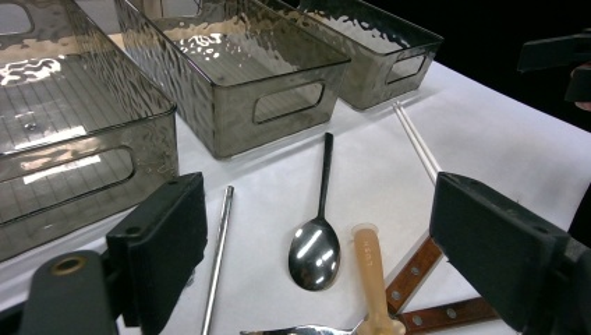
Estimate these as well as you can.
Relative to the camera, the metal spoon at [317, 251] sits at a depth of 220 mm.
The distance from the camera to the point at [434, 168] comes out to 327 mm.
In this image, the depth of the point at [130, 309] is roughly 66 mm.
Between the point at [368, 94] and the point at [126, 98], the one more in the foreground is the point at [126, 98].
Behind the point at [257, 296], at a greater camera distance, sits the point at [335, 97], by 133 mm.
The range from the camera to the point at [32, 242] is 184 mm.
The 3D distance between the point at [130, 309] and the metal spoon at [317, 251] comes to 165 mm.
